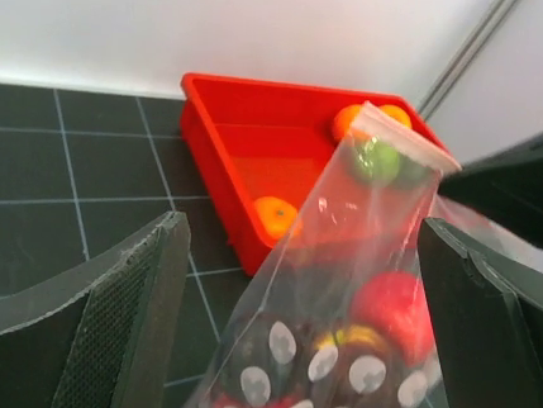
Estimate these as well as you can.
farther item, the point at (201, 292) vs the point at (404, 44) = point at (404, 44)
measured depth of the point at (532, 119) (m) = 0.838
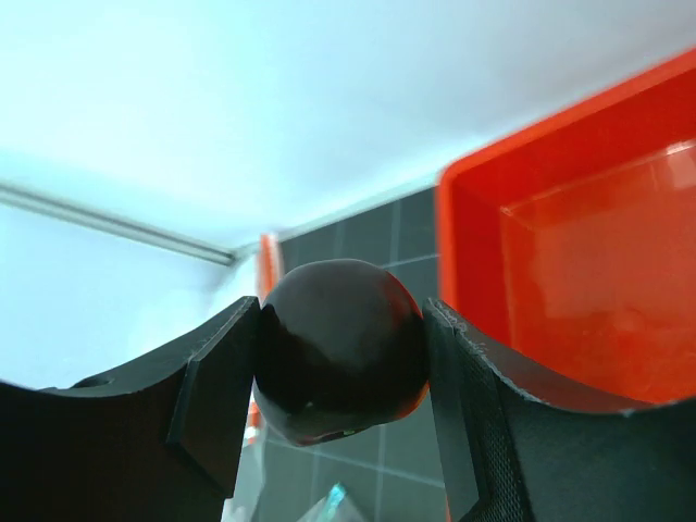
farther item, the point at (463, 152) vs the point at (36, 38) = point at (463, 152)
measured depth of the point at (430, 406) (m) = 0.404
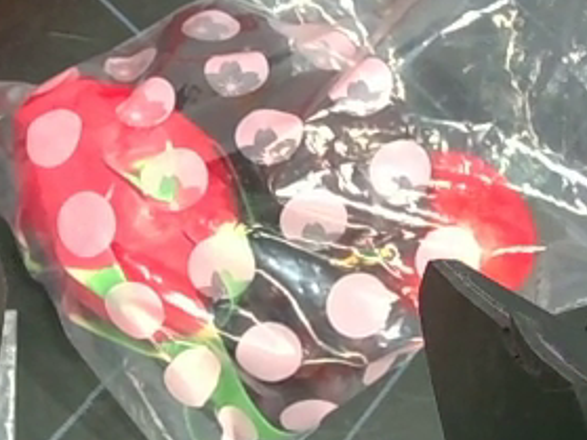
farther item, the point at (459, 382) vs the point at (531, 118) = point at (531, 118)
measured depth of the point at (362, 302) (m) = 0.333
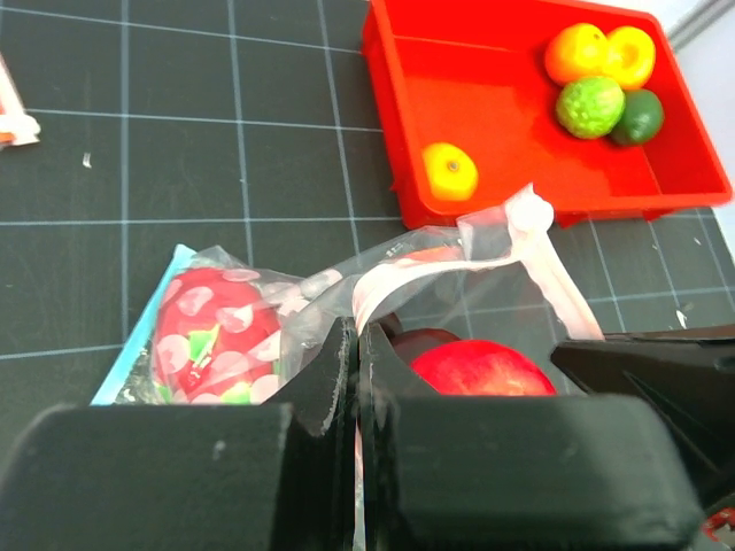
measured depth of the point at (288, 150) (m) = 0.460
